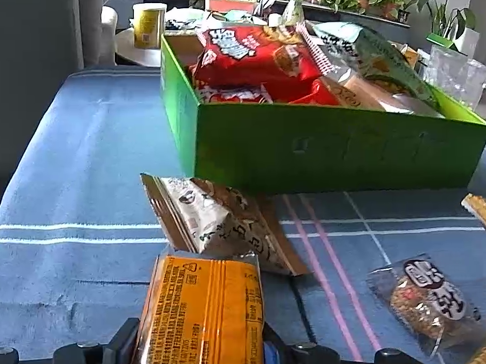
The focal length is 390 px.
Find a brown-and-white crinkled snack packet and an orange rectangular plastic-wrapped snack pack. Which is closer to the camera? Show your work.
Brown-and-white crinkled snack packet: at (219, 218), depth: about 18.6 cm
Orange rectangular plastic-wrapped snack pack: at (204, 326), depth: about 12.6 cm
Compare the depths: 12.6 < 18.6
Closer: orange rectangular plastic-wrapped snack pack
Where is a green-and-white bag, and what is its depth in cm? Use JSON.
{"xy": [369, 52], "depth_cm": 30.4}
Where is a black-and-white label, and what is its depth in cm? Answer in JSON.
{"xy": [451, 302], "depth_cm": 16.8}
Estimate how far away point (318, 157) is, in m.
0.26
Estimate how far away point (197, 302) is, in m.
0.13
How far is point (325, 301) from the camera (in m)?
0.20
